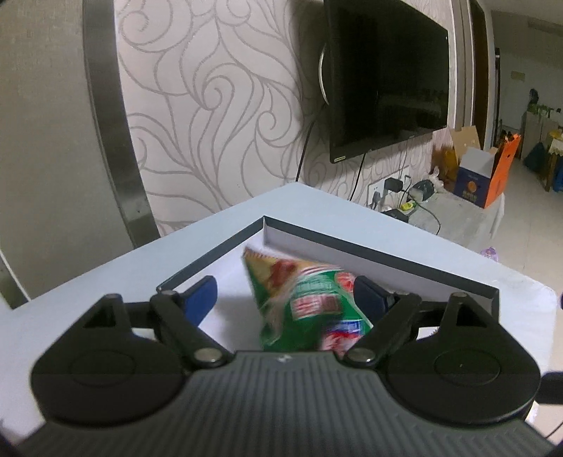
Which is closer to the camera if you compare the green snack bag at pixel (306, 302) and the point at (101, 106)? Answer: green snack bag at pixel (306, 302)
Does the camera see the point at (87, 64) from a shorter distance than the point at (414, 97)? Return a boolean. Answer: True
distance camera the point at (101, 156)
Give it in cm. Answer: 34.9
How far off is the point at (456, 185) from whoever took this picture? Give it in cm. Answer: 119.8
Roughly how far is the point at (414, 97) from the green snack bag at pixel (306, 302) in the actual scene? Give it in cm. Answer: 94.5
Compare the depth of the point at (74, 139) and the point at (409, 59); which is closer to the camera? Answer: point at (74, 139)
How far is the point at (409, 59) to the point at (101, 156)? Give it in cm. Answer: 94.9
